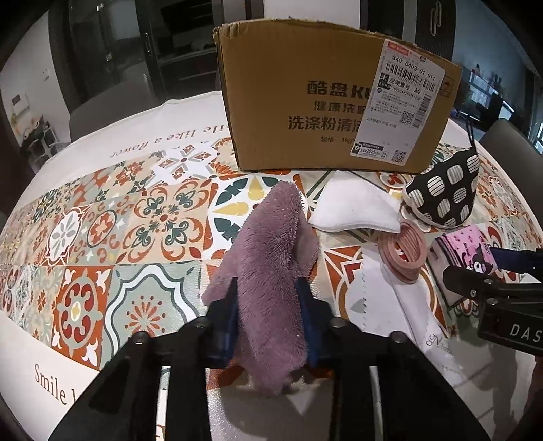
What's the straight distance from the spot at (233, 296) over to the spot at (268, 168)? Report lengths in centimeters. 15 centimeters
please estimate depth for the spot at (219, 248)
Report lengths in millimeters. 159 millimeters
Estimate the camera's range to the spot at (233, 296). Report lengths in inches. 4 inches
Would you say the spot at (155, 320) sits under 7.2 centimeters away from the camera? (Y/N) N
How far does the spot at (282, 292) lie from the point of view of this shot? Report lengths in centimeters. 10 centimeters
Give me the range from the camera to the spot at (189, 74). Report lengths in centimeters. 225 centimeters
